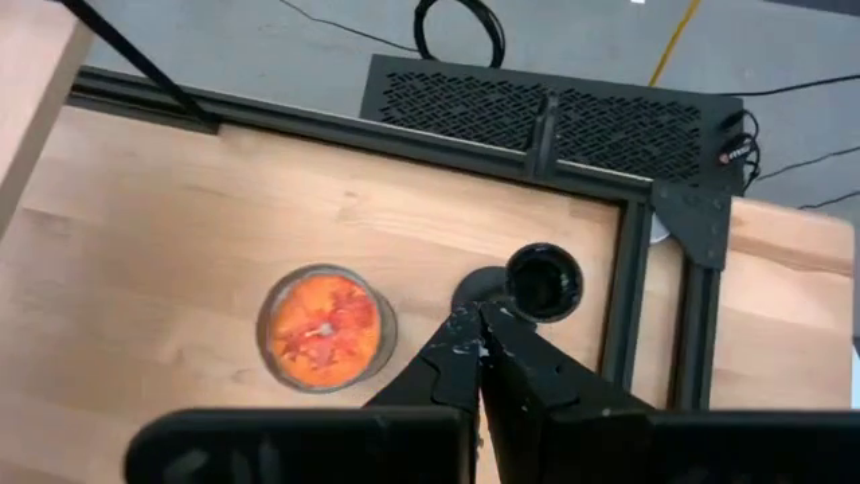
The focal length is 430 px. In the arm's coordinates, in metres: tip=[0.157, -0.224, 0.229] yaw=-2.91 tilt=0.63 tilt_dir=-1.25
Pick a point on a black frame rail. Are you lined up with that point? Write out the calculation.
Black frame rail: pixel (628, 335)
Going straight down, the gripper lands at: (466, 350)
Error right in the picture: about 0.121 m
Error up in the picture: about 0.012 m
Picture right, in the arm's axes = (cos(yaw), sin(yaw)) = (cos(-2.91), sin(-2.91)) = (-0.973, -0.230)
Picture up, in the arm's axes = (-sin(yaw), cos(yaw)) = (0.230, -0.973)
Move = error right * picture right + error up * picture up = 0.121 * (-0.973, -0.230) + 0.012 * (0.230, -0.973) = (-0.115, -0.040) m
Goal = tip + move = (0.157, -0.224) + (-0.115, -0.040) = (0.042, -0.264) m
Length of the move = sqrt((-0.115)^2 + (-0.040)^2) = 0.122 m
Lined up (within 0.02 m)? 0.122 >= 0.02, so no
